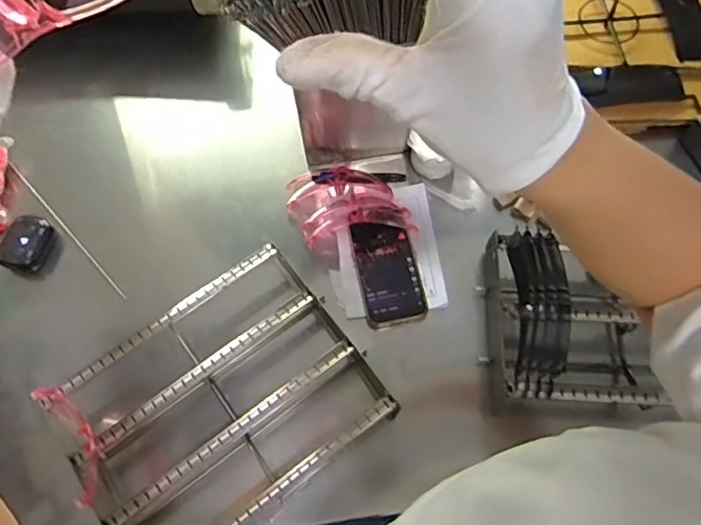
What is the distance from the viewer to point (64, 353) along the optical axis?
67.3cm

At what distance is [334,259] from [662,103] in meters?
0.522

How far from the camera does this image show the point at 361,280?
675 mm

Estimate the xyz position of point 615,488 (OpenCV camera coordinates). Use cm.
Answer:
(14.5, 12.4, 29.8)

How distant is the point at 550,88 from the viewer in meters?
0.213

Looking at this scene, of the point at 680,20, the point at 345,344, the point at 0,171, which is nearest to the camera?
the point at 345,344

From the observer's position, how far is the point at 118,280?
0.703 m

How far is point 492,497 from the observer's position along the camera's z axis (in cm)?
34.7

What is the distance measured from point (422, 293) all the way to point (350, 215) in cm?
13.7

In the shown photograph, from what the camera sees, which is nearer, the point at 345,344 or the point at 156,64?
the point at 345,344

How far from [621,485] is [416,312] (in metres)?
0.375

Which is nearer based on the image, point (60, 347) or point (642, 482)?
point (642, 482)

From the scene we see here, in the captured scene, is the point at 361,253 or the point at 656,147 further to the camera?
the point at 656,147

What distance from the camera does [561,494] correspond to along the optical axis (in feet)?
1.049

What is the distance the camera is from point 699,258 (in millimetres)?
325

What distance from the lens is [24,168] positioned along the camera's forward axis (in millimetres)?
774

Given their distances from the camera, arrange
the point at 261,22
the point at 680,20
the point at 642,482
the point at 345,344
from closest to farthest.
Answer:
the point at 642,482 → the point at 261,22 → the point at 345,344 → the point at 680,20

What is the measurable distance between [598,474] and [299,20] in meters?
0.425

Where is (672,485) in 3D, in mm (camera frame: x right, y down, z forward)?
(161, 111, 273)

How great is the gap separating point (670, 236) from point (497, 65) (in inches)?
7.36

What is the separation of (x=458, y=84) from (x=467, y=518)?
0.268 m

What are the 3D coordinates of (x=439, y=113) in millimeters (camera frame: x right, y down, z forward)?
(35, -59, 216)

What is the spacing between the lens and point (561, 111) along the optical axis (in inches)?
8.94
